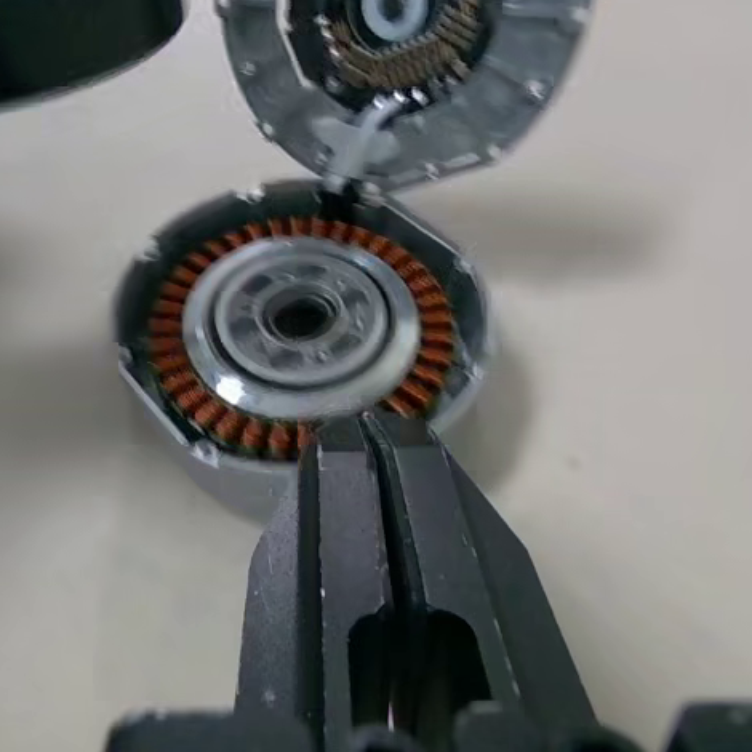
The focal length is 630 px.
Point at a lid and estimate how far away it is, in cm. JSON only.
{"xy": [396, 87], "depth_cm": 16.3}
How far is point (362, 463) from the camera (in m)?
0.08
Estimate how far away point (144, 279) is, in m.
0.17
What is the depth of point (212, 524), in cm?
15.3
